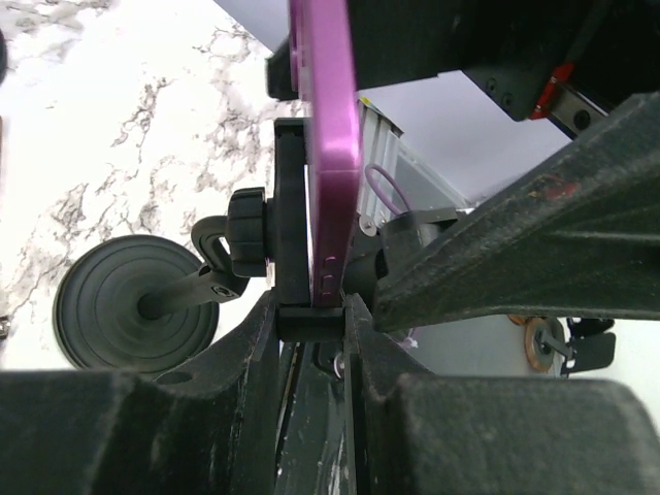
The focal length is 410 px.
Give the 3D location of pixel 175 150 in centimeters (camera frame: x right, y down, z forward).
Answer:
(-14.5, -9.5, 37.2)

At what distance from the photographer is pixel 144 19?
397mm

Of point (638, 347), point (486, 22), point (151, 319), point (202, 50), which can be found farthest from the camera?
point (638, 347)

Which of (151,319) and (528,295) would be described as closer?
(528,295)

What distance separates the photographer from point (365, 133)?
23.18 inches

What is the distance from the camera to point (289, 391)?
1.213 ft

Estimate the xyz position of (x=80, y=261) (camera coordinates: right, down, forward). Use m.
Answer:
(-0.178, 0.006, 0.283)

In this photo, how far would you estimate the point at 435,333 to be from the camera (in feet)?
1.760

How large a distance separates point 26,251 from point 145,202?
0.093 m

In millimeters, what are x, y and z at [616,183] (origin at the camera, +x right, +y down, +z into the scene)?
(44, -11, 61)

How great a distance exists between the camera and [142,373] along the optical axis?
28.3 cm

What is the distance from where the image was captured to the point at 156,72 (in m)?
0.385

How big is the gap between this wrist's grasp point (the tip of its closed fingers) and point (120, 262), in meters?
0.210

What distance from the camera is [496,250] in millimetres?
69

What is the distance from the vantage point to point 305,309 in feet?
0.422

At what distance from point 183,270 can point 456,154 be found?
48.9 centimetres

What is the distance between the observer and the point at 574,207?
65mm

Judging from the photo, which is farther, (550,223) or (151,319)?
(151,319)

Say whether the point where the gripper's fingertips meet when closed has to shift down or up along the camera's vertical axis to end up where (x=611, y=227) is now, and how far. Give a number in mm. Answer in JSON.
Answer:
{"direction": "up", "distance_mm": 23}

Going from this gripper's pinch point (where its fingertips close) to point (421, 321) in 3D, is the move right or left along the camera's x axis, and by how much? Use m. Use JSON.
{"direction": "right", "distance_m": 0.024}

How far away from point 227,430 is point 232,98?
0.433 meters

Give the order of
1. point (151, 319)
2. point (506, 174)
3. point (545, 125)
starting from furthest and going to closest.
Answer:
point (506, 174) > point (545, 125) > point (151, 319)

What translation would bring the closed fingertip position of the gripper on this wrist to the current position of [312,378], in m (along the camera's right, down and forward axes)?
(-0.013, 0.104, 0.241)

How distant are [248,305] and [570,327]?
66.2cm

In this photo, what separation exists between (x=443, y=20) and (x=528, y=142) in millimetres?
545

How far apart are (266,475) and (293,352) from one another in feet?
0.945

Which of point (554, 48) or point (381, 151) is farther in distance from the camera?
point (381, 151)
